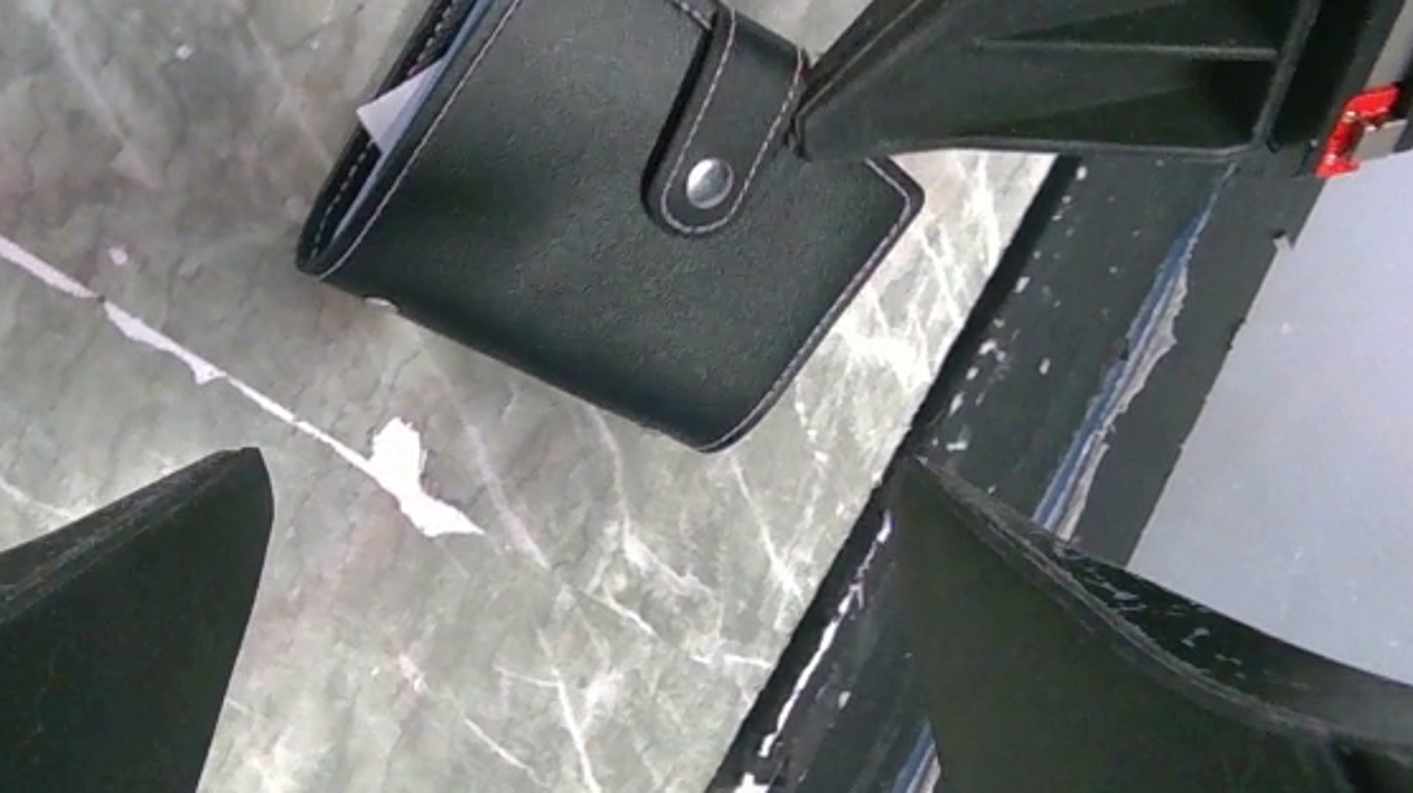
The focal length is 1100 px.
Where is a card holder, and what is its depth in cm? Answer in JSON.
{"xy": [580, 212], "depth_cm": 20.3}
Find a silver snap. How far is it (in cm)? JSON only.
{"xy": [707, 181], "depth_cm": 20.8}
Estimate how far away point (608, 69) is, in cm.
19.4
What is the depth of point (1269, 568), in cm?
44.3
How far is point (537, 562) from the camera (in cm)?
24.5
